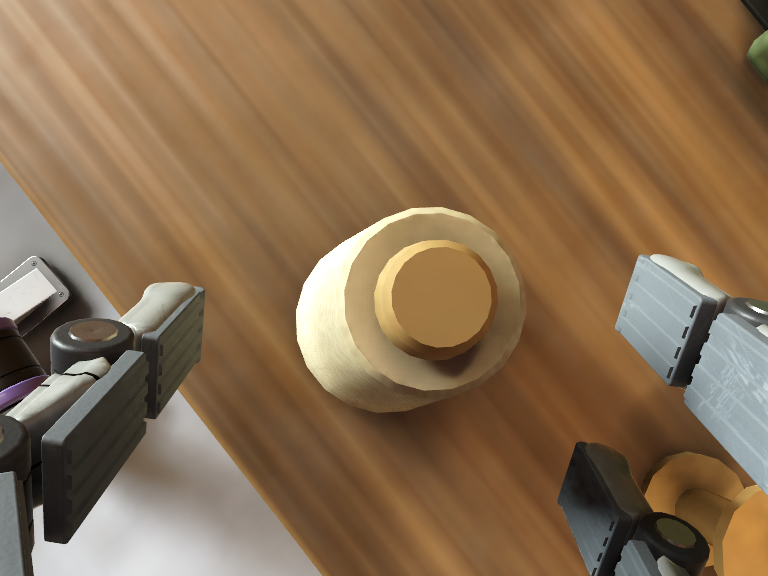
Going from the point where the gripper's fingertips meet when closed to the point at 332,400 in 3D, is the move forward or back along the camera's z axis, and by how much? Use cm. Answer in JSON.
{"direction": "forward", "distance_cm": 9.1}

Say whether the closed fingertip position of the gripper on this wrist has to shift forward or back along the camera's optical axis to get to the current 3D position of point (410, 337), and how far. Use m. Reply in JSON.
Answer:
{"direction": "back", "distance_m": 0.045}

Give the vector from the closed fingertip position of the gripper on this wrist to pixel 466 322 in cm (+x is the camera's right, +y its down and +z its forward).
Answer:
(0.9, -1.6, -4.4)

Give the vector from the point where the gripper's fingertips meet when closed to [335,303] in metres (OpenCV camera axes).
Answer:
(-0.014, -0.018, -0.032)

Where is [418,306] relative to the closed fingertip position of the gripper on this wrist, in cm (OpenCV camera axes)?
(0.1, -1.8, -4.4)

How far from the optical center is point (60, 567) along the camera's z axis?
1031mm

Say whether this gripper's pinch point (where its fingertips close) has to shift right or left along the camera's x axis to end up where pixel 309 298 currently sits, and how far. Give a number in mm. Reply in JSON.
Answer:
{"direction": "left", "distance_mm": 27}

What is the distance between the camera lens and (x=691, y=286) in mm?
125

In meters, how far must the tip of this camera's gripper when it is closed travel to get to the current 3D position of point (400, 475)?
0.104

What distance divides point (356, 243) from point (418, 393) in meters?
0.030

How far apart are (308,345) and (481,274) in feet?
0.335

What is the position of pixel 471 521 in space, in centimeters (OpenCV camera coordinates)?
(3.4, 9.1, 23.6)

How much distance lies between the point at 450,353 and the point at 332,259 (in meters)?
0.061

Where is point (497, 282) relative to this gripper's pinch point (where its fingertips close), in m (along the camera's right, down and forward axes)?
(0.017, -0.022, -0.033)

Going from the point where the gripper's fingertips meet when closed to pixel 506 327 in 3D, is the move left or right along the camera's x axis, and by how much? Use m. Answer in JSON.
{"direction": "right", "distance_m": 0.018}

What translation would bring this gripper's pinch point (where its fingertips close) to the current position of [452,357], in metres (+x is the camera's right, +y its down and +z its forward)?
(0.008, -0.009, -0.037)

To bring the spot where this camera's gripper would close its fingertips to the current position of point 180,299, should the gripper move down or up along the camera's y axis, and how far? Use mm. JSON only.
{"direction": "up", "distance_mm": 19}

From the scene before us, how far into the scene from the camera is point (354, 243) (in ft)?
0.385

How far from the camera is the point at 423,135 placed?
0.248m

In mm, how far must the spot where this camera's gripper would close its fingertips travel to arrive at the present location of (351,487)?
107
